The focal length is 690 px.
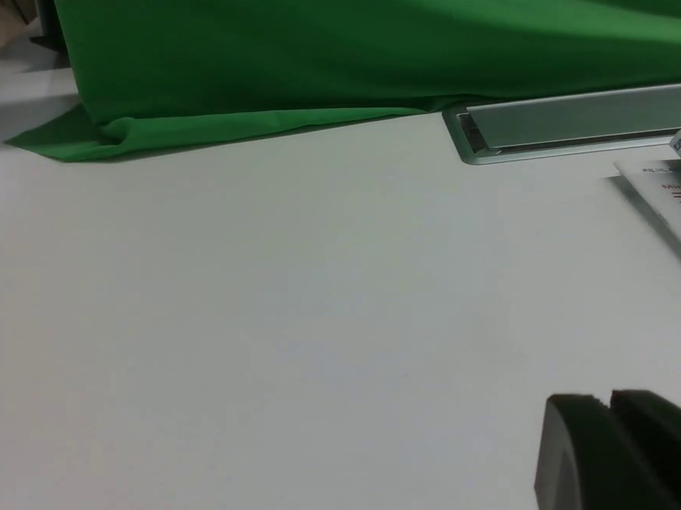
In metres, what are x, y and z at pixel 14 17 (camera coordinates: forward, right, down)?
(0.951, -0.440, -0.321)

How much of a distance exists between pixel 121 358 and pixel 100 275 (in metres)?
0.095

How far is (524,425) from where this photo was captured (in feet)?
1.011

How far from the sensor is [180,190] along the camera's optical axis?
548mm

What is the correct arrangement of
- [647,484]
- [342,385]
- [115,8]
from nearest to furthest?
[647,484] → [342,385] → [115,8]

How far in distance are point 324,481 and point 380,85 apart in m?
0.395

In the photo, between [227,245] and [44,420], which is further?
[227,245]

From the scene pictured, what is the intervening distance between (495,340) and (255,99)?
34.8 centimetres

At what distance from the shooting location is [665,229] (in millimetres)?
420

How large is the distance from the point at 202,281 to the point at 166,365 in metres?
0.076

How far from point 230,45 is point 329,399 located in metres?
0.355

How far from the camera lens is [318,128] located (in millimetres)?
611

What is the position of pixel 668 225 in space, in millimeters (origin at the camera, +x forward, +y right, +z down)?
(418, 196, -18)

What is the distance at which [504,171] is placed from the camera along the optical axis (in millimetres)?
503

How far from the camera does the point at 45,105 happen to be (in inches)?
29.99

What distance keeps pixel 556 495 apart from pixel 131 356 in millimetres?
316

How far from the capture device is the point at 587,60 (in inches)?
23.42

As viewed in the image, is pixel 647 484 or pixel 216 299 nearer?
pixel 647 484

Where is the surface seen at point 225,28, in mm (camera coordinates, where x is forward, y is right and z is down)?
(572, -94, -185)

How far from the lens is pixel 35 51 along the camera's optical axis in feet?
3.143

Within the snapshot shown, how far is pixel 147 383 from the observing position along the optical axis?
0.364 meters

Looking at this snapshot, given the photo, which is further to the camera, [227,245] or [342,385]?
[227,245]

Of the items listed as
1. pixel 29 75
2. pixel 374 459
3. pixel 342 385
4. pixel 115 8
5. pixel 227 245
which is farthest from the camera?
pixel 29 75
